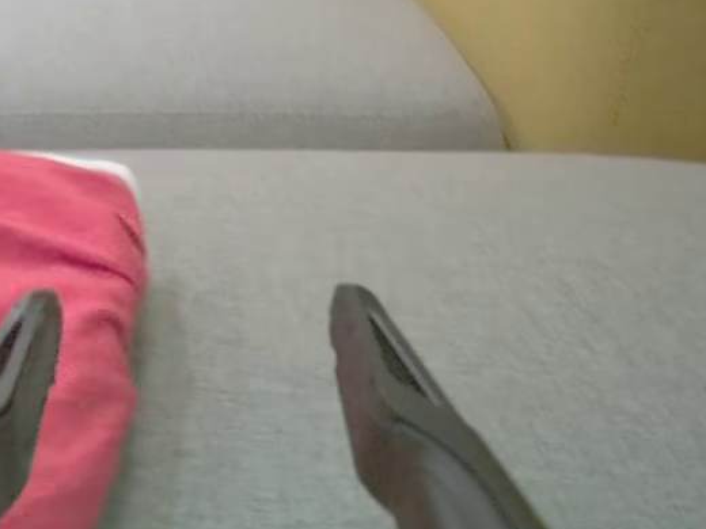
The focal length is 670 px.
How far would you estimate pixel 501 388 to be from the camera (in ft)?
0.75

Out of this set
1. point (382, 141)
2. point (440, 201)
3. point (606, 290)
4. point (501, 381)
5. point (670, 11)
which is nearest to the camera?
point (501, 381)

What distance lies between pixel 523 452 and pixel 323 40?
0.48m

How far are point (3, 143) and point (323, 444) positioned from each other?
0.43m

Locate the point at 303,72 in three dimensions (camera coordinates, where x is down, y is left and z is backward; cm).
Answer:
(-15.8, 4.1, -55.6)

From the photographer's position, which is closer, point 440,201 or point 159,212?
point 159,212

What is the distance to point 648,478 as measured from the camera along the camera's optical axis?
21.0 centimetres

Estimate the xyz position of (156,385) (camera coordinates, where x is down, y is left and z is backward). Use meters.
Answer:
(0.038, 0.060, -0.201)

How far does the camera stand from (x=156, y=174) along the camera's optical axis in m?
0.33

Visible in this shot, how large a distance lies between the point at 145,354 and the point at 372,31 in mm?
506

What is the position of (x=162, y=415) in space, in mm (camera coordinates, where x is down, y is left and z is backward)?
(45, 56, -192)

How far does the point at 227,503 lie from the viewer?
0.570 feet

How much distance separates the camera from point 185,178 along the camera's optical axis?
32.7 cm

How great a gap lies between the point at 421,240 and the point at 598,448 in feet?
0.37

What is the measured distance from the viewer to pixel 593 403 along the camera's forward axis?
232 millimetres

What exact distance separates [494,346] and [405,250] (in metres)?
0.06

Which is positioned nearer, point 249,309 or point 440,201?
point 249,309

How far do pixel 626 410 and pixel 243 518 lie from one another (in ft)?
0.42

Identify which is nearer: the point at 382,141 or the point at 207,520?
the point at 207,520

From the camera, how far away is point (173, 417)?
0.19m

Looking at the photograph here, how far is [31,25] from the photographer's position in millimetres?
575

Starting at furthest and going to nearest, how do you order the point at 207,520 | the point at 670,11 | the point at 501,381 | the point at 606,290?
the point at 670,11 > the point at 606,290 > the point at 501,381 > the point at 207,520

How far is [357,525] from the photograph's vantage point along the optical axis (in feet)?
0.58
